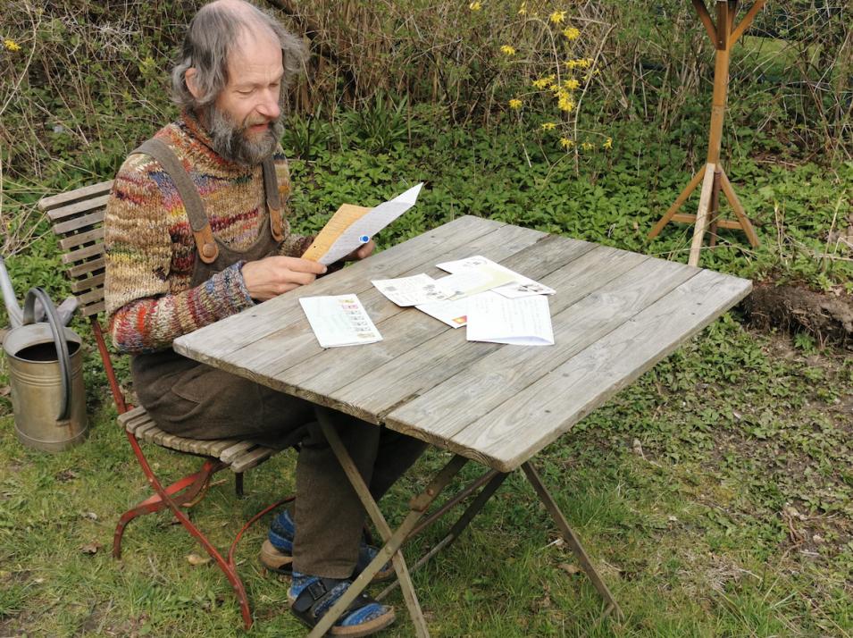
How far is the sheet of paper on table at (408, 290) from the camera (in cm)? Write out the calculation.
Endpoints: (377, 290), (439, 281)
Actual size ≈ 19.3 cm
Apparent size = √((439 − 377)² + (290 − 281)²) = 63 px
Focal length ≈ 980 px
Depth = focal length × actual size / apparent size = 980 × 19.3 / 63 = 300.2 cm
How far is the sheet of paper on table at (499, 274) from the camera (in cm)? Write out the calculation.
Endpoints: (436, 265), (555, 292)
Actual size ≈ 38.8 cm
Apparent size = √((555 − 436)² + (292 − 265)²) = 122 px
Depth = focal length × actual size / apparent size = 980 × 38.8 / 122 = 311.7 cm
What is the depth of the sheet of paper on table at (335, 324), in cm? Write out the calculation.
Endpoints: (298, 300), (381, 340)
Actual size ≈ 26.1 cm
Apparent size = √((381 − 298)² + (340 − 300)²) = 92 px
Depth = focal length × actual size / apparent size = 980 × 26.1 / 92 = 278.0 cm
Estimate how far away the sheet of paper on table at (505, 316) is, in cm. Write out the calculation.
Endpoints: (466, 319), (551, 322)
Actual size ≈ 24.3 cm
Apparent size = √((551 − 466)² + (322 − 319)²) = 85 px
Depth = focal length × actual size / apparent size = 980 × 24.3 / 85 = 280.2 cm
